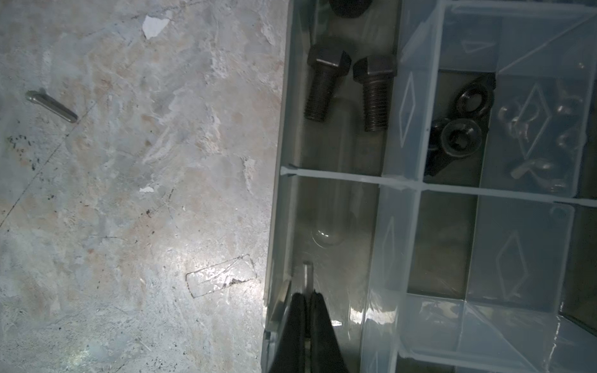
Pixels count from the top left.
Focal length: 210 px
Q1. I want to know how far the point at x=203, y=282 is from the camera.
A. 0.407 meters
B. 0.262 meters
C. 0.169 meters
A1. C

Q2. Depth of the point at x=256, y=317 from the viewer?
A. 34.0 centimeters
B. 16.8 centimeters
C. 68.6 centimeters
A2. B

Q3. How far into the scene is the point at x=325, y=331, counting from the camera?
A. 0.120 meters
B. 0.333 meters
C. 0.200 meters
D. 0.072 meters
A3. D

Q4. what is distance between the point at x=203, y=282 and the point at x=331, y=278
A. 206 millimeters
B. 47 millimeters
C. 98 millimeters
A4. C

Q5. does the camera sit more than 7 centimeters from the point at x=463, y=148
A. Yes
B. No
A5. A

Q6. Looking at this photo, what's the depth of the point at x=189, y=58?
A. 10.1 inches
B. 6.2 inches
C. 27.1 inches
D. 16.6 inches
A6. B

